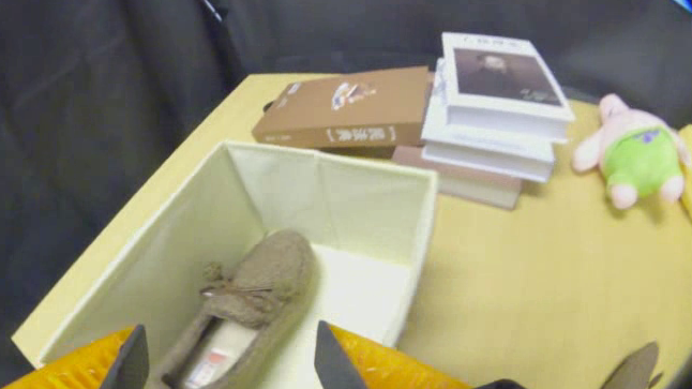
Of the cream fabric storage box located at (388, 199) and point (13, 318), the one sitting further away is point (13, 318).
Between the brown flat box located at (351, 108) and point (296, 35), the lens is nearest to the brown flat box located at (351, 108).
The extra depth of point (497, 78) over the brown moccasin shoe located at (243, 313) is 15.9 centimetres.
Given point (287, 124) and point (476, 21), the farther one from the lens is point (476, 21).
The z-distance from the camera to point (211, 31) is 79.2 centimetres.
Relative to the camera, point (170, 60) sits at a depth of 70.2 centimetres.
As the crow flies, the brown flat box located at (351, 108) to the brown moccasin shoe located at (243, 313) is 35.4 centimetres.
